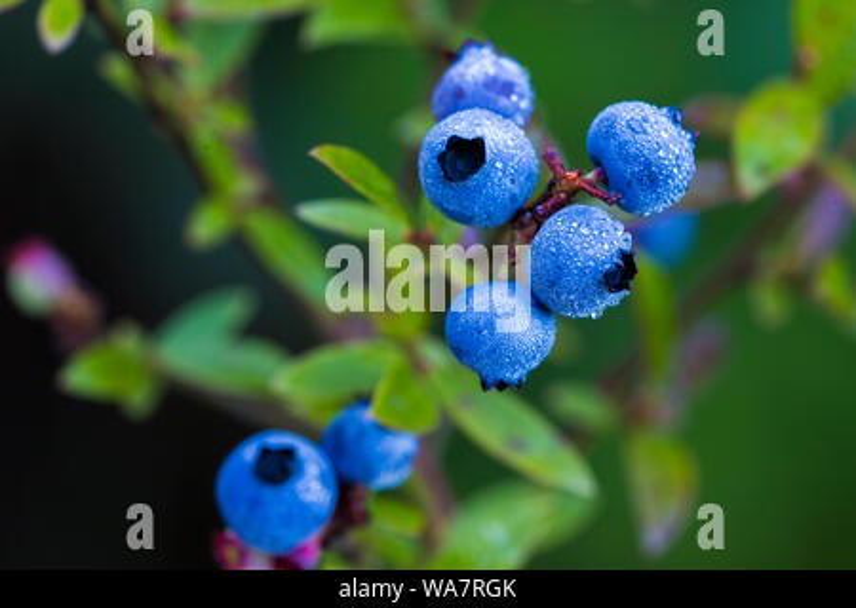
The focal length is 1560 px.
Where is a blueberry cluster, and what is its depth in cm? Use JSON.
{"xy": [564, 232], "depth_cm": 9.6}
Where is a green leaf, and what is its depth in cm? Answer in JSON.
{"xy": [510, 430], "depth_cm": 12.5}
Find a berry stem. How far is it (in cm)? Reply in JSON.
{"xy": [558, 194], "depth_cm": 10.0}
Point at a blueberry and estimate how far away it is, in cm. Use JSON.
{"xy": [276, 491], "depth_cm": 10.5}
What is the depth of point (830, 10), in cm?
13.2
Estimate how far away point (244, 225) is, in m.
0.14
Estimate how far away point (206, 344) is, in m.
0.15
